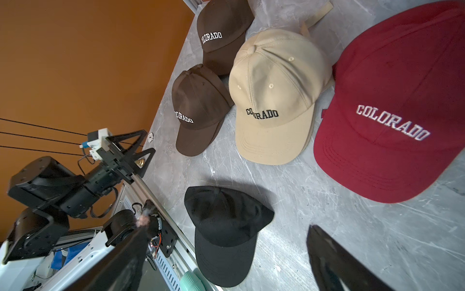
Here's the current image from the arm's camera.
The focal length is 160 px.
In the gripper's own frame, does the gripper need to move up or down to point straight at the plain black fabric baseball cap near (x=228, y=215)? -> down
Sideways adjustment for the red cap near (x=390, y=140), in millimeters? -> right 221 mm
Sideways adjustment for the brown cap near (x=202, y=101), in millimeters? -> left 66 mm
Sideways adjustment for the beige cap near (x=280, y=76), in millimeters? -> right 91 mm
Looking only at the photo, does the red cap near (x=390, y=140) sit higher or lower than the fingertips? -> higher
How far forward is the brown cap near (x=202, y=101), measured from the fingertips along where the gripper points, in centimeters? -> 35.0 cm
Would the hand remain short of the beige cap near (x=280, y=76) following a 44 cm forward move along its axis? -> no
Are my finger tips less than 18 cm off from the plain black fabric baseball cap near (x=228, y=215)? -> no
